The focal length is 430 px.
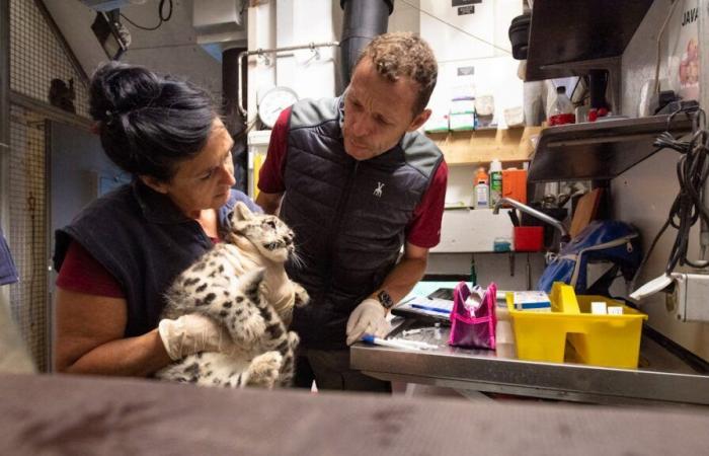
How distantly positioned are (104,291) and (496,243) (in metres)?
2.14

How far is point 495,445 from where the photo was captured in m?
0.21

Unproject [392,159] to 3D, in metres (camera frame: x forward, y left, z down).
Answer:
(1.29, -0.11, -0.20)

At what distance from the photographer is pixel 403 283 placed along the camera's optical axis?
4.57 feet

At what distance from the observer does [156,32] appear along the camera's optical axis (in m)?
3.30

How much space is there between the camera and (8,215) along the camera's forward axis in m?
2.35

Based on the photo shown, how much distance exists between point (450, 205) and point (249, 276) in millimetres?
1985

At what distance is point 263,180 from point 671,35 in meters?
1.22

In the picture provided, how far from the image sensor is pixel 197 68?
12.2ft

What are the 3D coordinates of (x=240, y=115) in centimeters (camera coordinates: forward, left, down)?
(297, 78, -77)

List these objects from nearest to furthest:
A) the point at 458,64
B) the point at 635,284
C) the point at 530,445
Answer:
the point at 530,445 → the point at 635,284 → the point at 458,64

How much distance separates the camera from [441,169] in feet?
4.44

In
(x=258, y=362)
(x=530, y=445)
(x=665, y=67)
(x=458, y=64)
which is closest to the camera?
(x=530, y=445)

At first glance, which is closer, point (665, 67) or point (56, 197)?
point (665, 67)

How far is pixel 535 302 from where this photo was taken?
3.35 feet

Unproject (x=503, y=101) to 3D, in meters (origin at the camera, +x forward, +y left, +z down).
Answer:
(2.64, -0.91, -0.77)

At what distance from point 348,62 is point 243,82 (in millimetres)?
909

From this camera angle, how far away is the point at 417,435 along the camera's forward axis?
0.70ft

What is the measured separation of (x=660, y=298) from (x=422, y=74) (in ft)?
2.94

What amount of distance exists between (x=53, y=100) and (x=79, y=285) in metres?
2.68

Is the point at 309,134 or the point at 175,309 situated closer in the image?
the point at 175,309

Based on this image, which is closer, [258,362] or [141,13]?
[258,362]

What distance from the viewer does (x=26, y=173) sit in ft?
8.88
